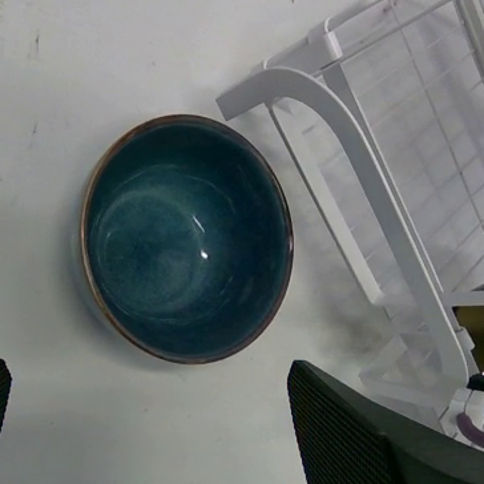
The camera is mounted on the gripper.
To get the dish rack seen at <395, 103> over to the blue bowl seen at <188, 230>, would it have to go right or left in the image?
left
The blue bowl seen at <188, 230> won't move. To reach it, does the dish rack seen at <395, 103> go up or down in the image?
down
